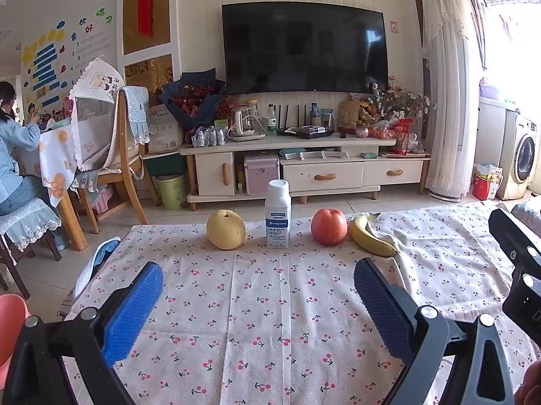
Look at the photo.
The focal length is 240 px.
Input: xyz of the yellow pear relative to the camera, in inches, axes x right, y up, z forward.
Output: (-2.5, -2.6, 18.1)
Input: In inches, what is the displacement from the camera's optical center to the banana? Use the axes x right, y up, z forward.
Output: (8.5, -3.5, 17.1)
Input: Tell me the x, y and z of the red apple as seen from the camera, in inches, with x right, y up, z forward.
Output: (5.5, -2.4, 17.8)
